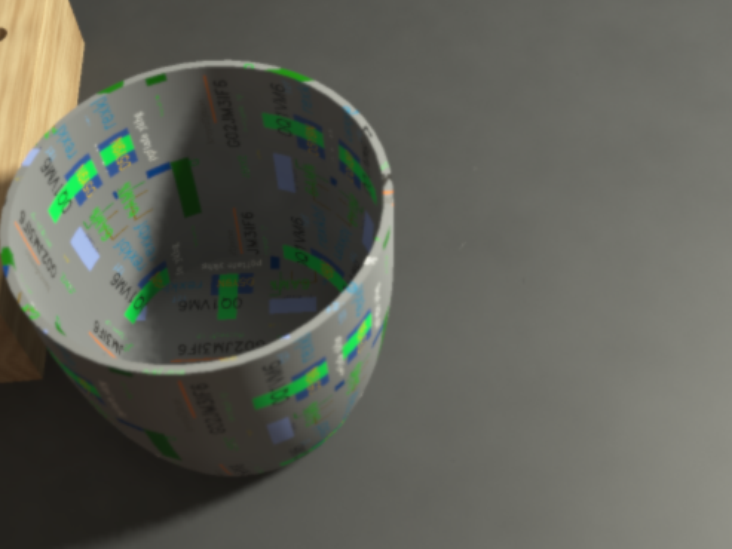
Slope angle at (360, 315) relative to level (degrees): 89°
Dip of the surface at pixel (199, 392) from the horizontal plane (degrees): 90°
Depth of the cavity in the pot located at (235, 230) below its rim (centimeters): 9.3 centimeters
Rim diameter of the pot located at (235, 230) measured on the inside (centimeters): 11.0 centimeters
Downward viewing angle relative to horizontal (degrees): 56°
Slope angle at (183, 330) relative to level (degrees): 0°
